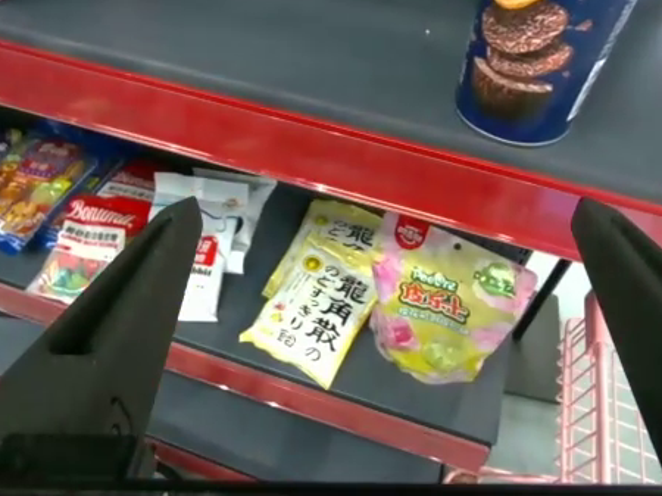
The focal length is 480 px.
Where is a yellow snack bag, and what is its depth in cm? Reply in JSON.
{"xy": [305, 328], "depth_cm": 64.9}
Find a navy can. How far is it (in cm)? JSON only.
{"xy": [552, 15], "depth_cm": 20.7}
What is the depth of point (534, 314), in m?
1.156
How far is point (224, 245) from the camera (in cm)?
69.3
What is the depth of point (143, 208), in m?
0.718
